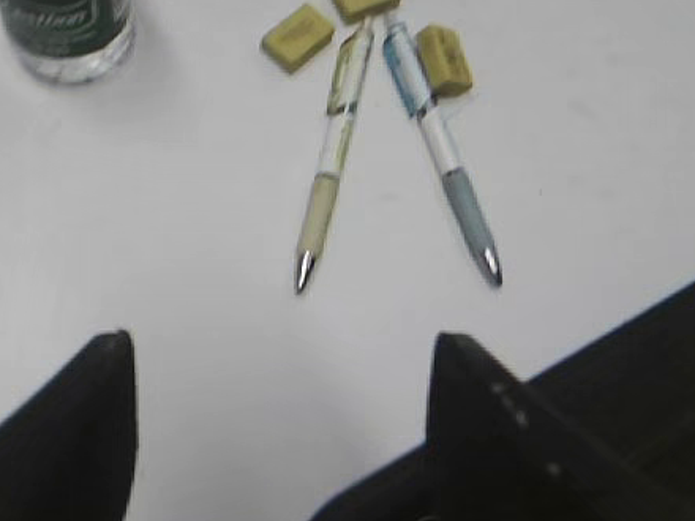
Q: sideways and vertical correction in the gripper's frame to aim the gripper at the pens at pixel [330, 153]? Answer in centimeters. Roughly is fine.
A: right by 3 / down by 4
